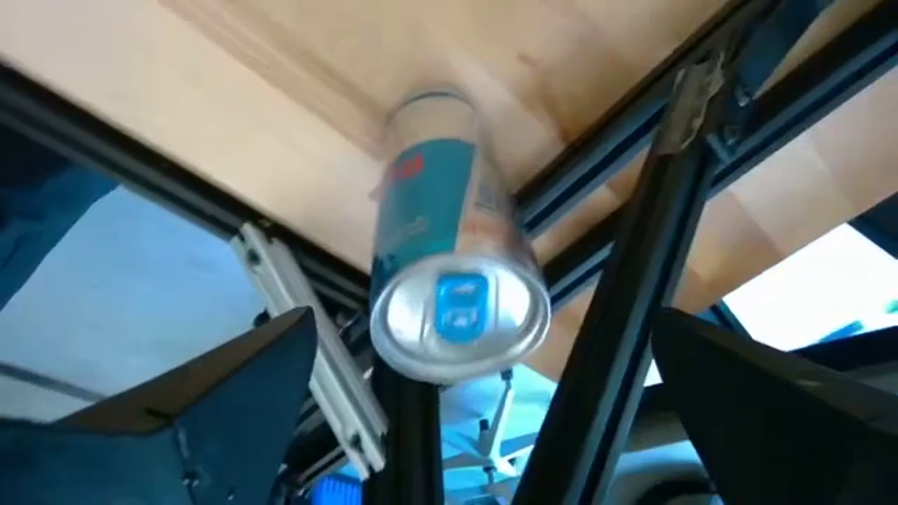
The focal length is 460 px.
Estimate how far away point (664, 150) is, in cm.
18.1
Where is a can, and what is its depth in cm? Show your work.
Position in the image: (459, 303)
Edge pixels: (376, 237), (524, 237)
Size in the image = 524 − 376 = 148 px
Actual size ≈ 4.6 cm
Distance = focal length × actual size / size in the image = 460 × 4.6 / 148 = 14.3 cm
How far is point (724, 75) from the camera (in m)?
0.19
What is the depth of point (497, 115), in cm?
23.7
